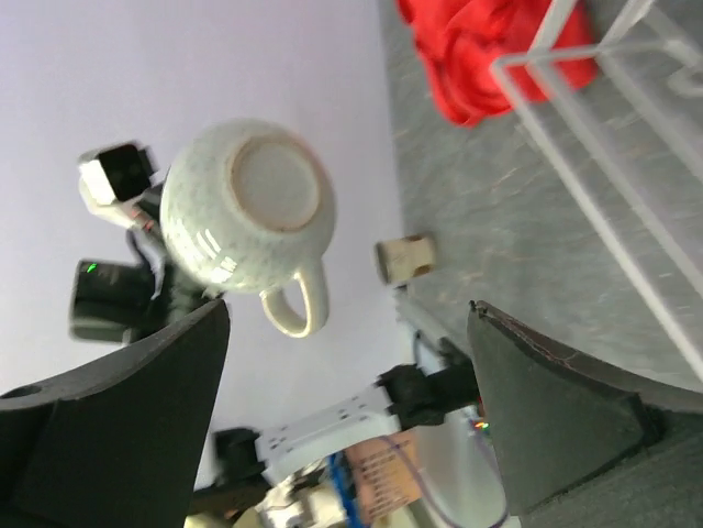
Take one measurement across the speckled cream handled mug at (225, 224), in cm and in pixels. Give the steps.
Actual span ~ 9.4 cm
Edges: (161, 220), (331, 232)
Span in the image = sqrt((331 - 161)**2 + (232 - 220)**2) = 170 px
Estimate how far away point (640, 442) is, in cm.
6.1
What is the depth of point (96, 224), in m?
0.725
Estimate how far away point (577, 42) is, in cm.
33.2
